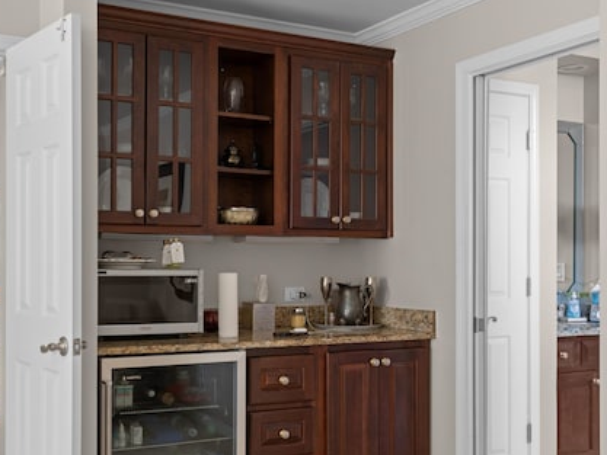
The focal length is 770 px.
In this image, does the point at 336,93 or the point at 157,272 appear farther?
the point at 336,93

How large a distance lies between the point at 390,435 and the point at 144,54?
7.16 ft

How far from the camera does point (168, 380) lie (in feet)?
10.7

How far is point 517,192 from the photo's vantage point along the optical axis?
4.26 metres

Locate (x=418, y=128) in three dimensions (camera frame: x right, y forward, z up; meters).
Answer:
(0.60, 4.09, 0.52)

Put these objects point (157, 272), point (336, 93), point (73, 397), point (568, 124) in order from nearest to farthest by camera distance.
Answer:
point (73, 397), point (157, 272), point (336, 93), point (568, 124)

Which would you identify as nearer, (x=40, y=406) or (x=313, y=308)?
(x=40, y=406)

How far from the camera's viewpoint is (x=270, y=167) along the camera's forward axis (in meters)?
3.95

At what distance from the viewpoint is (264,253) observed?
4246 millimetres

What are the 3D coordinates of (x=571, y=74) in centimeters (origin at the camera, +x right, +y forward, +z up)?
(184, 548, 105)

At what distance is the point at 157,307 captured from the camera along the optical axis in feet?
11.3

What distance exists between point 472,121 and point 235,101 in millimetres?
1175

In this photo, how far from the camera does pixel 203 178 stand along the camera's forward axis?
144 inches

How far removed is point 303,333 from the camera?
3.82 meters

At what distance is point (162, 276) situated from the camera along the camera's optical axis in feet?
11.3

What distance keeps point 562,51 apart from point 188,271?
1.90 m

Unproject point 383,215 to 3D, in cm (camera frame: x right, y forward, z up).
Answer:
(43, 421, 6)

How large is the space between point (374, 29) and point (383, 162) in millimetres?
761

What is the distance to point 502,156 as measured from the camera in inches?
166

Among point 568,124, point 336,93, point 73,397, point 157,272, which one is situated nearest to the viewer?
point 73,397

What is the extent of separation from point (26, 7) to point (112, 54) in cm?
42

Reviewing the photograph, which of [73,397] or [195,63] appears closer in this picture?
[73,397]

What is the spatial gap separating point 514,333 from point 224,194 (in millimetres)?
1731
